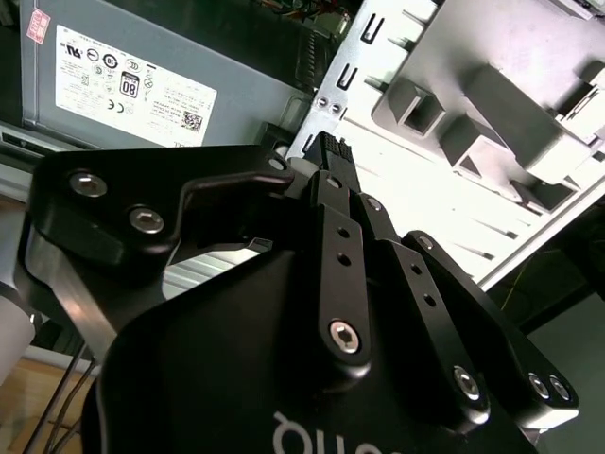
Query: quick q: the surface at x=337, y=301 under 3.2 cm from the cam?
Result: no
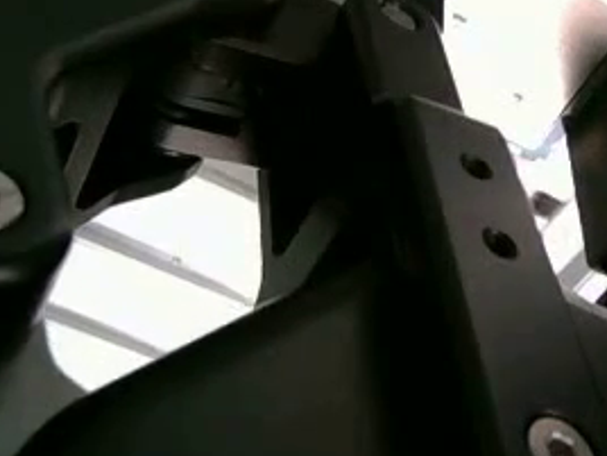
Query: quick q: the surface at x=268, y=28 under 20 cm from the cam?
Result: yes
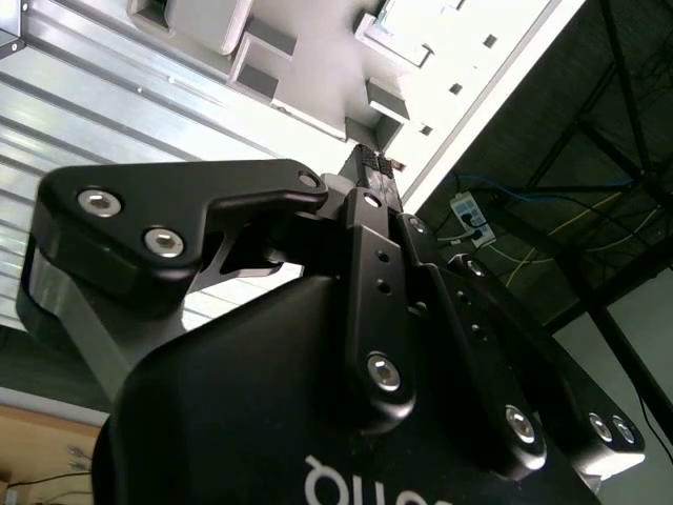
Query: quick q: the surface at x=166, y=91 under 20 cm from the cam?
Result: no
